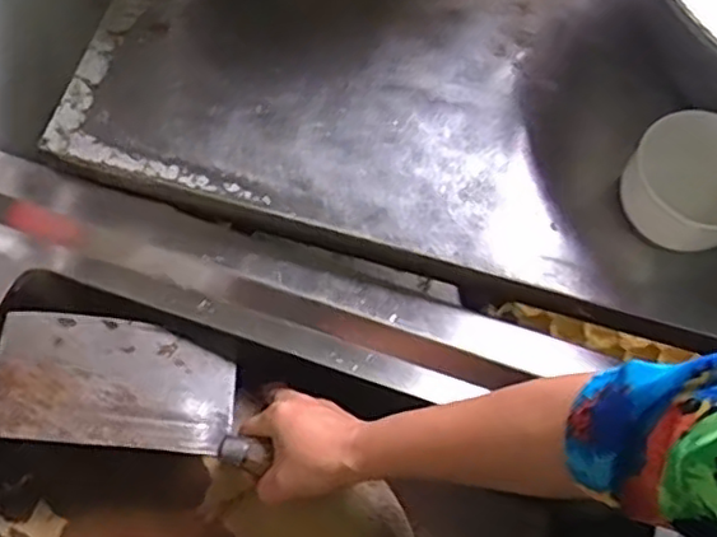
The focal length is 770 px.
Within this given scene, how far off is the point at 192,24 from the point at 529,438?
0.433 metres

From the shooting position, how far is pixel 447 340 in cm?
58.4

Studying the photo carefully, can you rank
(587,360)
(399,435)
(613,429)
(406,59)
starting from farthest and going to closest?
(406,59) > (587,360) > (399,435) > (613,429)

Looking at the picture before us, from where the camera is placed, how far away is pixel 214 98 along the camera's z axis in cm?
62.0

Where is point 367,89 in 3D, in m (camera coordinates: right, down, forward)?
(0.007, -0.147, 0.631)

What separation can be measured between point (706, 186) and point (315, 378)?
0.317 metres

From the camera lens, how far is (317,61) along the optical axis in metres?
0.640

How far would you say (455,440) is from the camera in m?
0.493

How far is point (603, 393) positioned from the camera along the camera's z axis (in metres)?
0.436

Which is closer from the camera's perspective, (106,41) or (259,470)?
(259,470)

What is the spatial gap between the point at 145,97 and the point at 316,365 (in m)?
0.254

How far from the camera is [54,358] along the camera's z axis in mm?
570

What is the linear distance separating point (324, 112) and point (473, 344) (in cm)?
21.9

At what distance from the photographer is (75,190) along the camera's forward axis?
62.4cm

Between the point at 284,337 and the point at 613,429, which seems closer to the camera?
the point at 613,429

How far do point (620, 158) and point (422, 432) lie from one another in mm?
278

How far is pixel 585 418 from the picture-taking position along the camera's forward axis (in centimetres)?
43.8

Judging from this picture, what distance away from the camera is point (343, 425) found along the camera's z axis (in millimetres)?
555

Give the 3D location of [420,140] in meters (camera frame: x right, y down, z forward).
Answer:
(0.050, -0.102, 0.611)

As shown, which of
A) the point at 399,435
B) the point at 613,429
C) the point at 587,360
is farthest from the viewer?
the point at 587,360

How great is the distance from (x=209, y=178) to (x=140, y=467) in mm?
230

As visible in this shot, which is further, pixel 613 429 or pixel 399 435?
pixel 399 435

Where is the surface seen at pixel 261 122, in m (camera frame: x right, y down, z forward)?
(-0.077, -0.116, 0.608)
